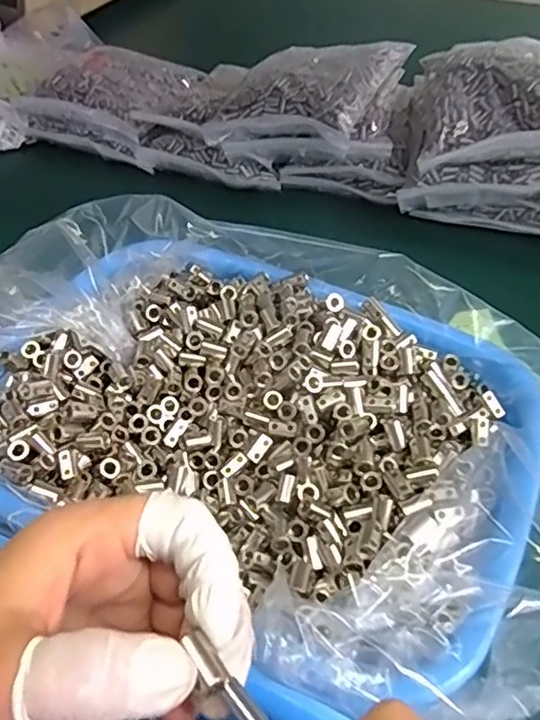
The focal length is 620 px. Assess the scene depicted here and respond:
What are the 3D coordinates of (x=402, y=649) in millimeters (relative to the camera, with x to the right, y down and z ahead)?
(50, 109, 232)

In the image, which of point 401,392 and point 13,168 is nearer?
point 401,392

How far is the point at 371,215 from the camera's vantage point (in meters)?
0.59

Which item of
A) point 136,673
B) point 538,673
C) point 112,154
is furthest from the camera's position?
point 112,154

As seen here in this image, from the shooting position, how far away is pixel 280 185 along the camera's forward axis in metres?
0.58

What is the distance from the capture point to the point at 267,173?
0.58 metres

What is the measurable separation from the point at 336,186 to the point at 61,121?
0.950ft

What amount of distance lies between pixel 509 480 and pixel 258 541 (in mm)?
122

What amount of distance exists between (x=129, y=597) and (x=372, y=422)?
0.16 m

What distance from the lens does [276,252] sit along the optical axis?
37.4 cm

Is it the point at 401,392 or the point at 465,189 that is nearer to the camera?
the point at 401,392

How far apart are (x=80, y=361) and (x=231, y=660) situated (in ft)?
0.70

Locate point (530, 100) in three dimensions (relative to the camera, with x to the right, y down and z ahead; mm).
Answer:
(215, -214, 502)

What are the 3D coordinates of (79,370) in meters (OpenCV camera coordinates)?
(-0.105, 0.006, 0.343)

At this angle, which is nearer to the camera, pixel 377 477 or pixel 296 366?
pixel 377 477

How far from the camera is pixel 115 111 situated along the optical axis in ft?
2.01

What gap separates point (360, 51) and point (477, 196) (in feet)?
0.60

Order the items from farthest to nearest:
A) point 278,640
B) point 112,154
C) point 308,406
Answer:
point 112,154, point 308,406, point 278,640

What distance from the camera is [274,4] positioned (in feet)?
3.46

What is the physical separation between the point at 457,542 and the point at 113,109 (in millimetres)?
533

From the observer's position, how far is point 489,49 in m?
0.54

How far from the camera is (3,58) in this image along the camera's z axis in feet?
2.29

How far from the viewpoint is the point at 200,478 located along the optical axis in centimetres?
31.9
